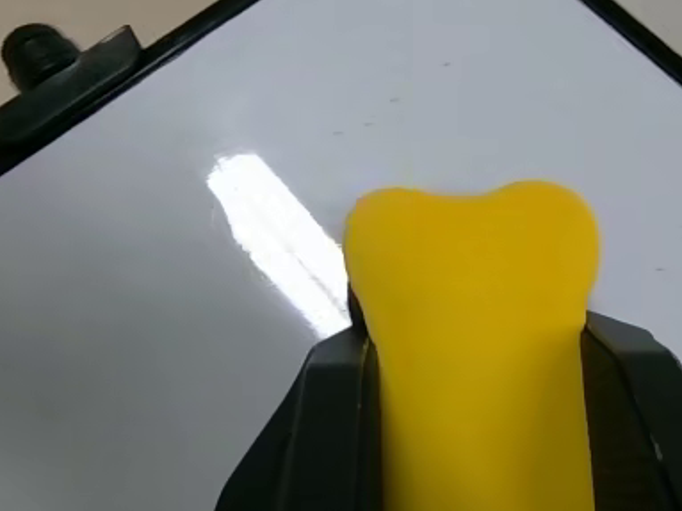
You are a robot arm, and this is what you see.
When the eraser at x=483, y=444 and the small black knob at x=41, y=54 are compared by distance to the camera, the closer is the eraser.
Straight-line distance, the small black knob at x=41, y=54 to the eraser at x=483, y=444: 4 inches.
